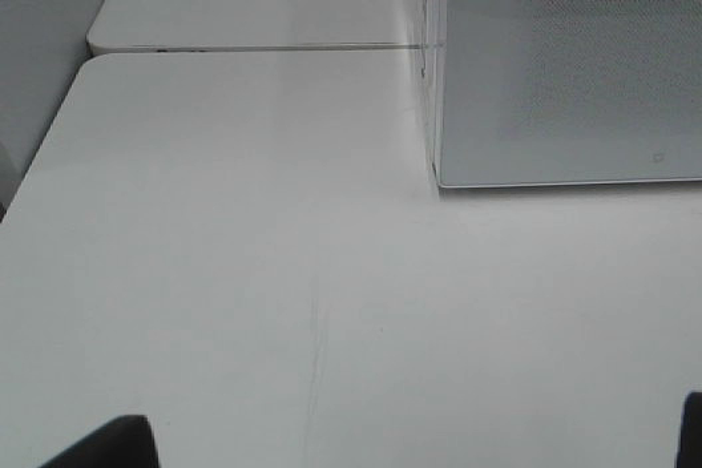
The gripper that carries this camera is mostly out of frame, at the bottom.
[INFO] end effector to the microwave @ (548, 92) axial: 0.375 metres
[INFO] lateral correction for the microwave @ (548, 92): Right
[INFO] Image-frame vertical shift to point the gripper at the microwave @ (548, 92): Up
